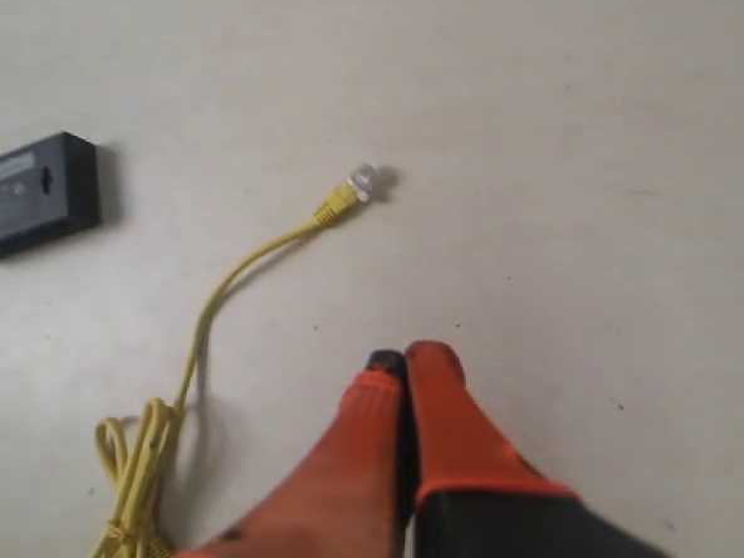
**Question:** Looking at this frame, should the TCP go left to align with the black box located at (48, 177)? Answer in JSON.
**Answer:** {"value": true}

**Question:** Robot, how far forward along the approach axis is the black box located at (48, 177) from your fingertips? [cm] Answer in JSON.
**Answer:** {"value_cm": 23.7}

